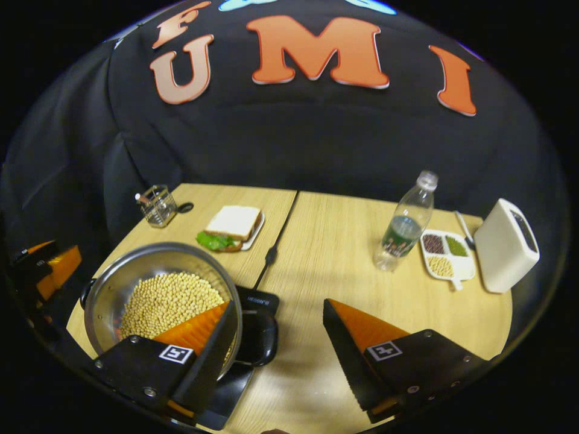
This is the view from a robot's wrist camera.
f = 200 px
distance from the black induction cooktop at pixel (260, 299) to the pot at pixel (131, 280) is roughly 249 millimetres
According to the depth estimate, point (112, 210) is 625 millimetres from the camera.
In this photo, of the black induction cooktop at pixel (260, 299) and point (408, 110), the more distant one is point (408, 110).
